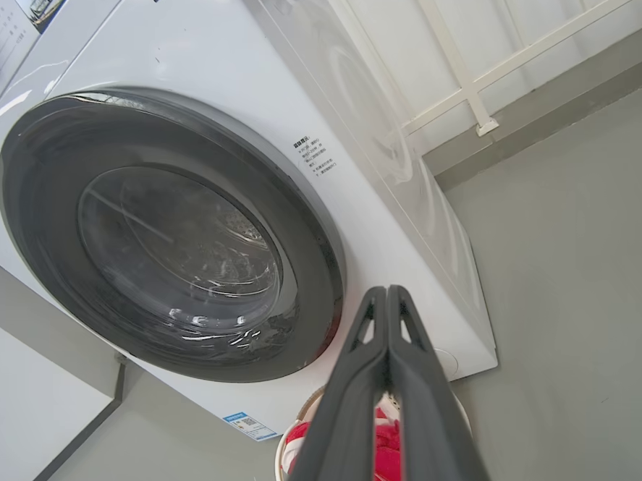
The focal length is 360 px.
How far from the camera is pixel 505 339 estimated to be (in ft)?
2.06

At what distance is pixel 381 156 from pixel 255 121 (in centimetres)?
20.2

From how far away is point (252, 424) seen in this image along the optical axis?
2.659 feet

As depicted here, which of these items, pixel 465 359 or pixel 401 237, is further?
pixel 465 359

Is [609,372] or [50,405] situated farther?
[50,405]

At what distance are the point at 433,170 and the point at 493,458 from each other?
1007 mm

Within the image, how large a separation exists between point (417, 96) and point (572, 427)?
4.052 feet

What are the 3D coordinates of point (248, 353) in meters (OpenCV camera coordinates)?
(-0.123, 0.192, 0.612)

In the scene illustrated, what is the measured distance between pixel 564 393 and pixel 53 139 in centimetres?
75.9

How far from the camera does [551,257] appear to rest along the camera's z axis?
70.6 cm

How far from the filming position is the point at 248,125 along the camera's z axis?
43.4 cm

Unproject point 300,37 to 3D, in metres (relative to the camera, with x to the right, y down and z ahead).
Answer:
(-0.025, -0.256, 0.475)

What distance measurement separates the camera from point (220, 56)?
40.0cm

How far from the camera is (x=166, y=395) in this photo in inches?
60.80

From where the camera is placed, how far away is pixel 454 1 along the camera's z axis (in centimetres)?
119.3

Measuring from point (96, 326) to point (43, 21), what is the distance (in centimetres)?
44.8

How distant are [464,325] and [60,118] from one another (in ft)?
1.88

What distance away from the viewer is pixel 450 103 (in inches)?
49.01

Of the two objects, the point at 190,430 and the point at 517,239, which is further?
the point at 190,430

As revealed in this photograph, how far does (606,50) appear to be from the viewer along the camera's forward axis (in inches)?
43.55

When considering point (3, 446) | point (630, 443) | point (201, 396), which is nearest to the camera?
point (630, 443)

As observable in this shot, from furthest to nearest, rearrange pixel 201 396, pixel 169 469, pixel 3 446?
pixel 3 446
pixel 169 469
pixel 201 396

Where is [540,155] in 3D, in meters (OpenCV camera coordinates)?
(0.677, -0.267, 1.038)
